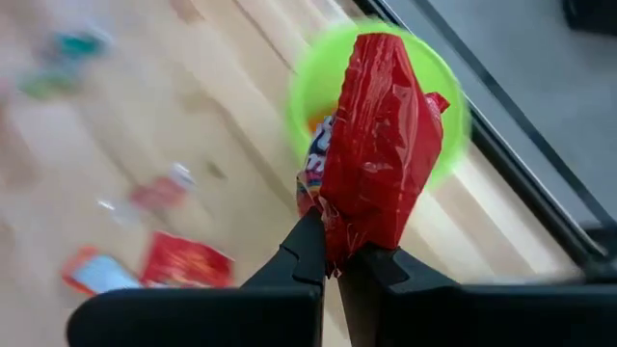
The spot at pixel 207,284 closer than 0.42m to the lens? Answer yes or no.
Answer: Yes
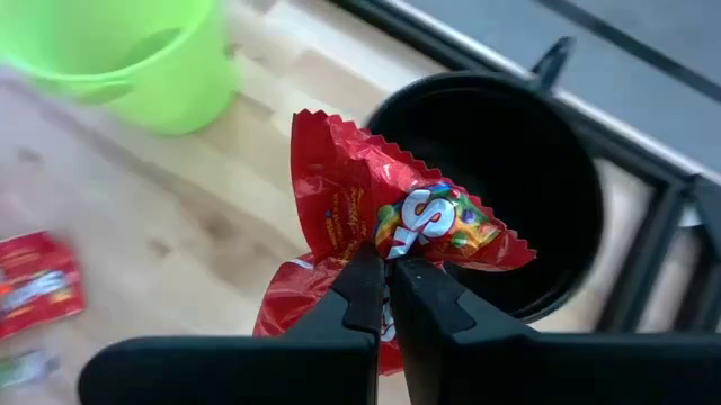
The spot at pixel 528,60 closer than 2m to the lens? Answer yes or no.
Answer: Yes
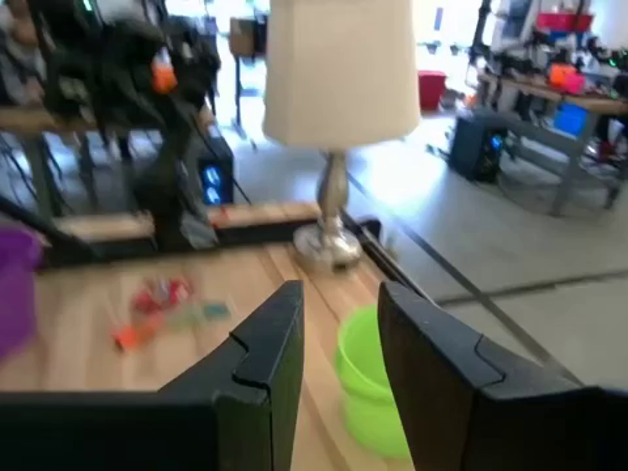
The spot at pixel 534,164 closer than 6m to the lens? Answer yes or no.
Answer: Yes
